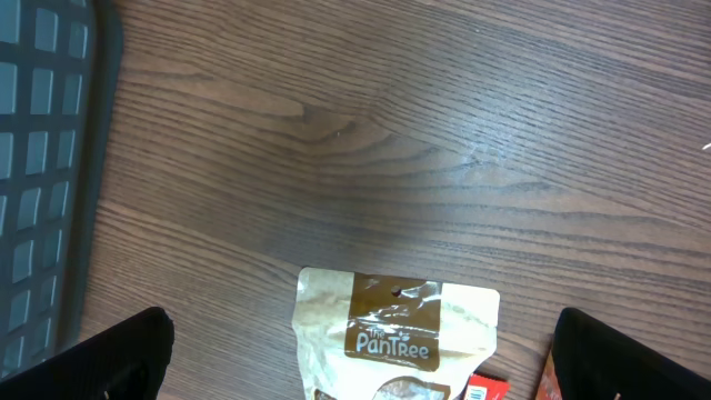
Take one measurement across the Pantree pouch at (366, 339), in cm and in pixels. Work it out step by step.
Actual size ≈ 15.3 cm
Opposite edges: (295, 332), (492, 353)
Size in the image = √((492 − 295)² + (353 − 332)²) = 198 px
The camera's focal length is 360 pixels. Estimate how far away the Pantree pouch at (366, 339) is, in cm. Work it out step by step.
Distance = focal length × actual size ÷ size in the image = 360 × 15.3 ÷ 198 = 27.8 cm
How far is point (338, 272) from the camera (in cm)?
28.7
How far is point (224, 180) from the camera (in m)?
0.284
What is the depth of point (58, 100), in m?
0.220
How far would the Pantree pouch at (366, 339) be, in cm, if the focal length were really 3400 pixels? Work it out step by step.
Distance = focal length × actual size ÷ size in the image = 3400 × 15.3 ÷ 198 = 262.7 cm
